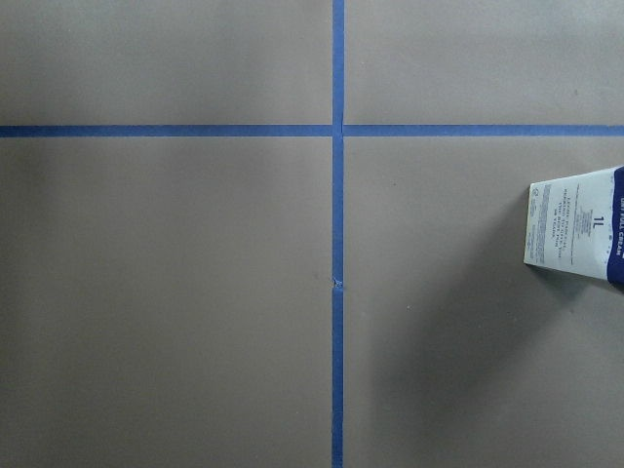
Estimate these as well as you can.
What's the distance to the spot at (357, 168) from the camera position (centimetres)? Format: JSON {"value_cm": 39.4}
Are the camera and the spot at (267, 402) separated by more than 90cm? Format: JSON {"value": false}
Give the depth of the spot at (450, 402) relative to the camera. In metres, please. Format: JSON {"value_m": 0.404}
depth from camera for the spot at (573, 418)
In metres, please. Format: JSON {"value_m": 0.404}
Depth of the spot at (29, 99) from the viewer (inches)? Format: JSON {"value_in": 15.5}
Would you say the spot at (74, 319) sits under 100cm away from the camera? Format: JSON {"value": true}
